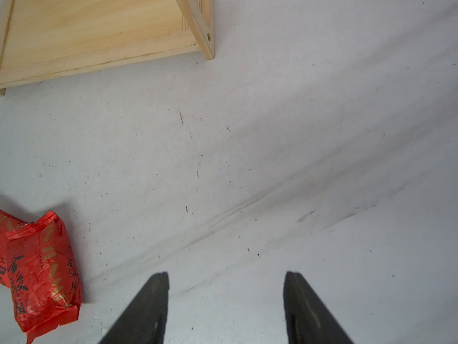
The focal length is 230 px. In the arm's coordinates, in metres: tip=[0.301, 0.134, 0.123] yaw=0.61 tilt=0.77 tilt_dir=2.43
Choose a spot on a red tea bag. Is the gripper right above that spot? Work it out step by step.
Red tea bag: at (45, 286)
Going straight down, the gripper lands at: (258, 254)
Gap right in the picture ≈ -0.190 m
Gap up in the picture ≈ -0.029 m
Picture right, in the arm's axes = (cos(yaw), sin(yaw)) = (cos(0.61), sin(0.61)) = (0.820, 0.573)
Picture up, in the arm's axes = (-sin(yaw), cos(yaw)) = (-0.573, 0.820)
Move = gap right × picture right + gap up × picture up = -0.190 × (0.820, 0.573) + (-0.029) × (-0.573, 0.820) = (-0.139, -0.133) m
New position = tip + move = (0.301, 0.134) + (-0.139, -0.133) = (0.162, 0.001) m
Distance to move = √((-0.139)² + (-0.133)²) = 0.192 m
Lined up (within 0.02 m)? 0.192 ≥ 0.02, so no
